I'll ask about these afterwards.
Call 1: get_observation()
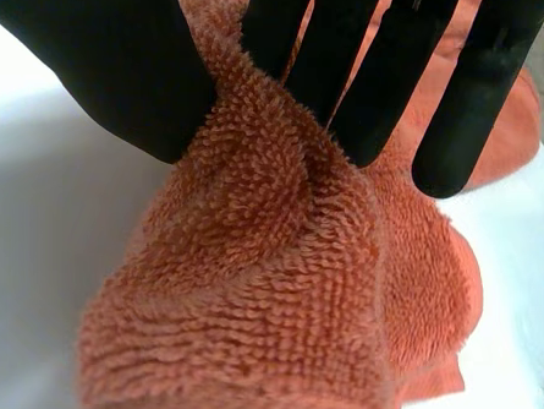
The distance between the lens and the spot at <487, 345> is 26.7 centimetres.
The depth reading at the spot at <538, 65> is 58.6 centimetres.
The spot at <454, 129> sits 11.9 centimetres from the camera.
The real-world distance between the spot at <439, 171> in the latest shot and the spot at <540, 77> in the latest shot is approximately 57.4 centimetres.
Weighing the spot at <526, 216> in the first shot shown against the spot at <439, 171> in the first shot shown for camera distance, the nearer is the spot at <439, 171> in the first shot shown.
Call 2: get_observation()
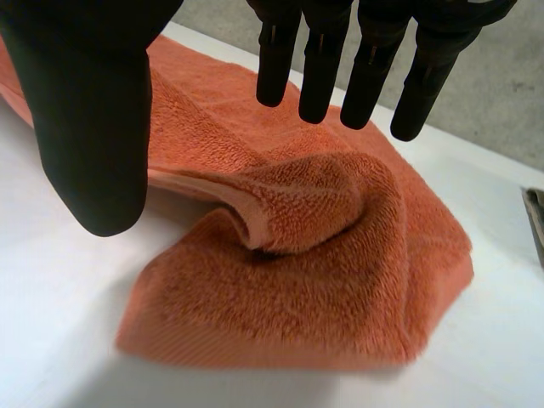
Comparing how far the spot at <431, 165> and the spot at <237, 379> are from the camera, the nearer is the spot at <237, 379>.
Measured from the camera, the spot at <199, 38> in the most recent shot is 66.8 centimetres away.
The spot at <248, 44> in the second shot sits 67.1 centimetres from the camera.
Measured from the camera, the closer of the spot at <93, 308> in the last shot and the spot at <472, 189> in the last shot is the spot at <93, 308> in the last shot.
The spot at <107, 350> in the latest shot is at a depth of 12.6 centimetres.
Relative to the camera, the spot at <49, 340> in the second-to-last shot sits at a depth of 13.7 centimetres.
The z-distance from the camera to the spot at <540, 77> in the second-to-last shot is 58.8 centimetres.
